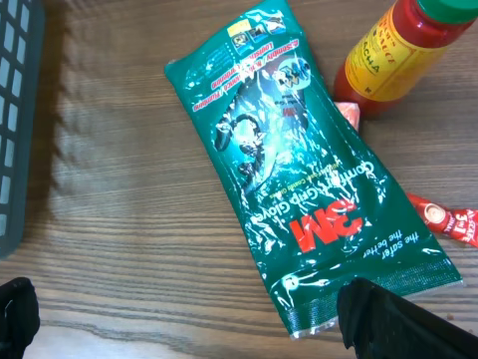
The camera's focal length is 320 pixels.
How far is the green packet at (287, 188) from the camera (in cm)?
27.8
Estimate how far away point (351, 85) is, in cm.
28.6
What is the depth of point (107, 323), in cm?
32.8
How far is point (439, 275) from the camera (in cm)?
23.9
